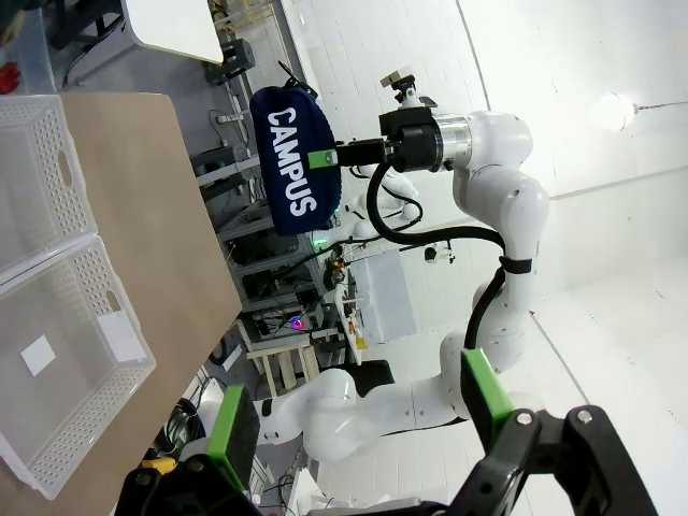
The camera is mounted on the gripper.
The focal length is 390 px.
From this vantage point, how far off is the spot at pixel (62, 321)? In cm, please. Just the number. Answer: 44
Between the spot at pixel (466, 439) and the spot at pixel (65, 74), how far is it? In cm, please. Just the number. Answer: 368
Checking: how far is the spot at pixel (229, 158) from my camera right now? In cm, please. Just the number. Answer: 247
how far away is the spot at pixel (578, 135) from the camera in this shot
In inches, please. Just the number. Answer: 145
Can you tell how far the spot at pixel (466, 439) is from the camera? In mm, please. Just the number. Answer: 2936
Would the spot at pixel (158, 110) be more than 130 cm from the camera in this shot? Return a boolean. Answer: False
